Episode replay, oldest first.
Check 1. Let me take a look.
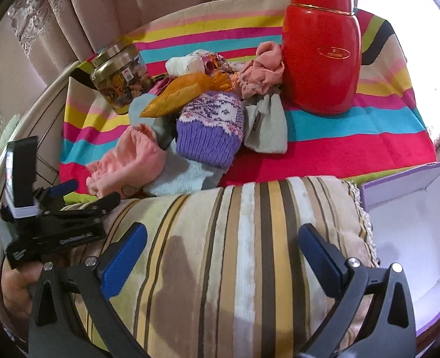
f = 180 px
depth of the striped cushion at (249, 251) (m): 0.12
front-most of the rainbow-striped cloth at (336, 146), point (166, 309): point (166, 309)
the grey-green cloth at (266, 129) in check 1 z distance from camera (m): 0.23
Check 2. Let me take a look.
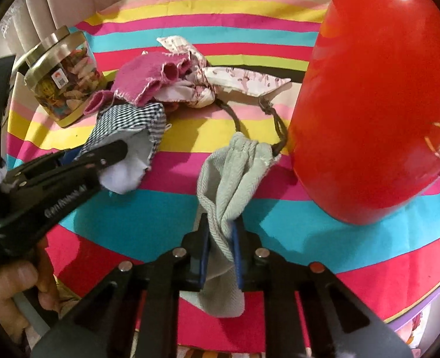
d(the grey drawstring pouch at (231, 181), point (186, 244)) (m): 0.05
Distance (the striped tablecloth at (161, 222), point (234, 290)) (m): 0.08
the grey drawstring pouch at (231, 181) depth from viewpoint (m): 0.12
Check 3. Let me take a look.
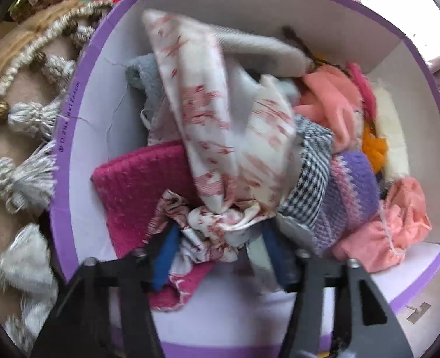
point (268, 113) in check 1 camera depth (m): 0.25
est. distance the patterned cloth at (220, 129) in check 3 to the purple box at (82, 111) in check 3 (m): 0.08
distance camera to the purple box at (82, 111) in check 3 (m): 0.07
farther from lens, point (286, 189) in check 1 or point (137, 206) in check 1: point (137, 206) in check 1
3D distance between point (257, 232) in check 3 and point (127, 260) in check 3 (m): 0.07
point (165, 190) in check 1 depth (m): 0.22
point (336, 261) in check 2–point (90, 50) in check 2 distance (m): 0.46
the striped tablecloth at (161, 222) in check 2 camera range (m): 0.14
